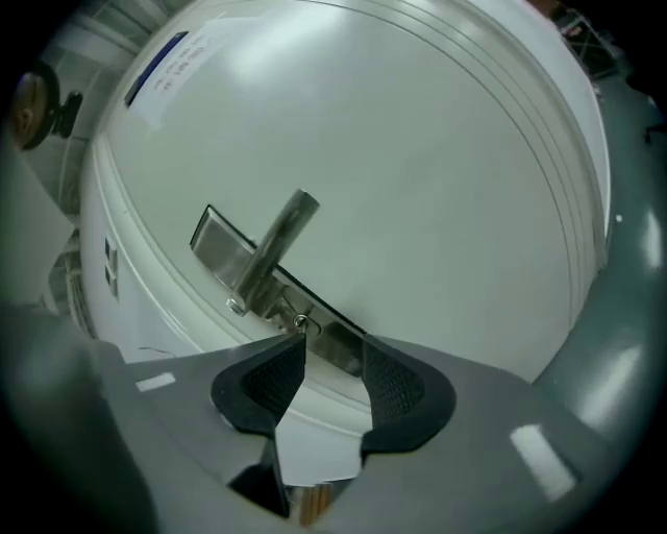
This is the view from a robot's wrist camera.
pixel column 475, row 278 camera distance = 6 inches.
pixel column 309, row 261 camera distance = 6 inches.
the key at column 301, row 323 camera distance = 7 inches.
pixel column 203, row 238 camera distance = 6 inches.
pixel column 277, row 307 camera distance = 7 inches.
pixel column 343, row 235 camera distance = 6 inches.
